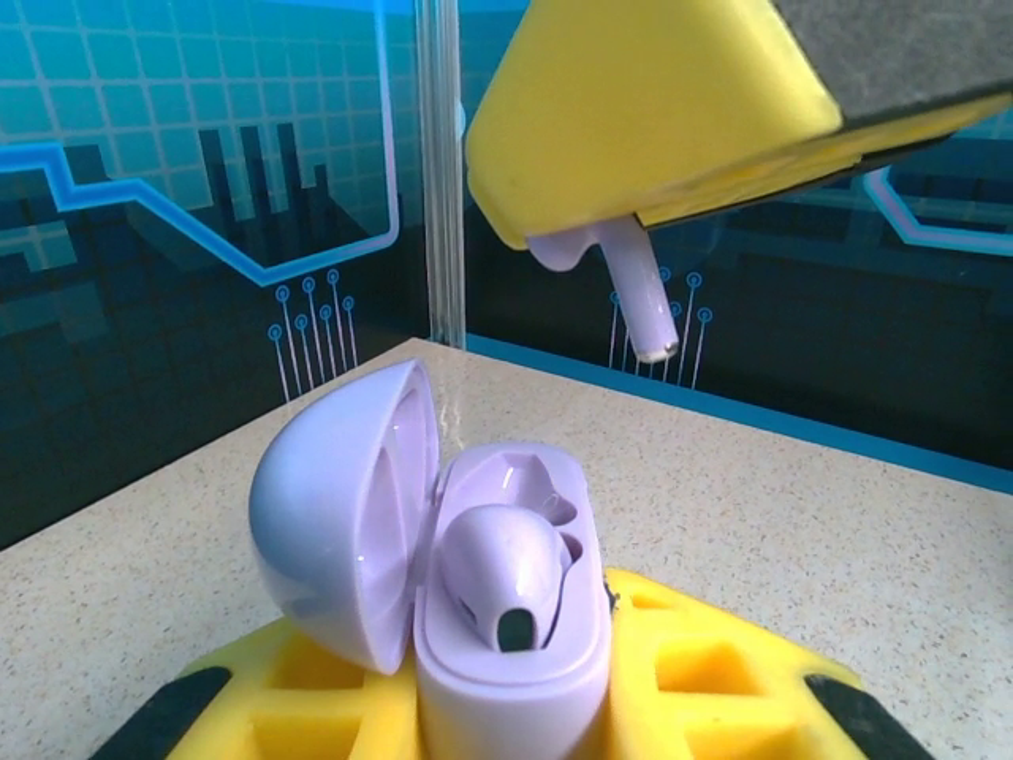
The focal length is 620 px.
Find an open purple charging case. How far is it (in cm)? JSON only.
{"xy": [510, 710], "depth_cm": 5.4}
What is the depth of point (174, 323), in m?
0.573
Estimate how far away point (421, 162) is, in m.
0.804
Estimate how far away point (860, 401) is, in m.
0.655
